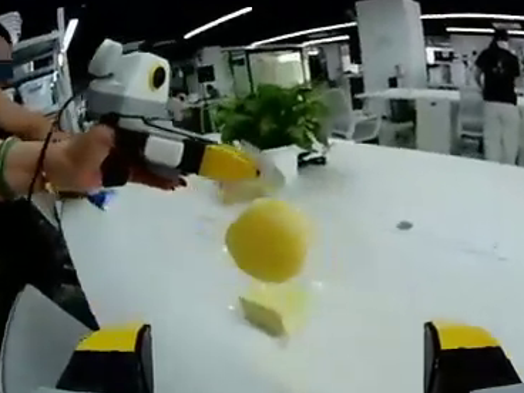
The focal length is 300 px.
Question: Using top-left origin pixel coordinates, which of the round yellow silicone sample or the green plant has the maximum vertical coordinate?
Answer: the round yellow silicone sample

Question: If something moved straight from the lens to each object at the same pace, which trip, to the green plant or the round yellow silicone sample, would be quicker?
Answer: the round yellow silicone sample

Question: Would the camera flash's light be weaker by the time it reached the green plant than at the round yellow silicone sample?
Answer: yes

